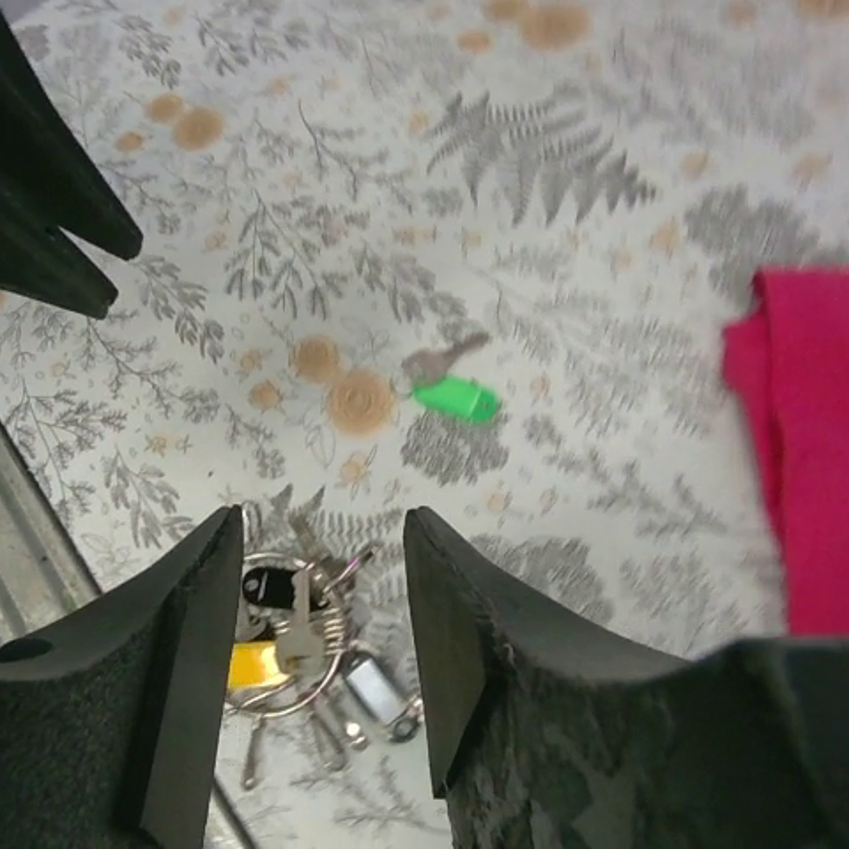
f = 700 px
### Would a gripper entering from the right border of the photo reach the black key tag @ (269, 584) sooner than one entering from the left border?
no

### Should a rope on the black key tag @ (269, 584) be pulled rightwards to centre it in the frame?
yes

